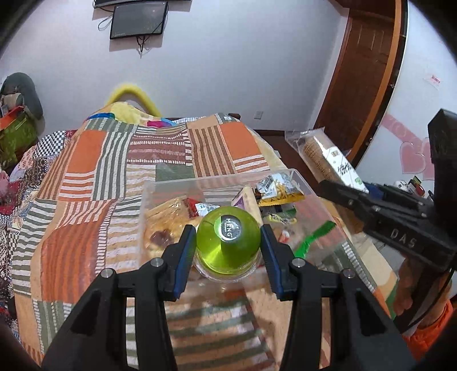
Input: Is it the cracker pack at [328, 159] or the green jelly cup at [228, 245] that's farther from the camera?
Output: cracker pack
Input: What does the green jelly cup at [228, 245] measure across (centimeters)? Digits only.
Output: 4.1
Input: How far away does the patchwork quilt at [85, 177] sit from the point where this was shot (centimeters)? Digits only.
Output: 38.4
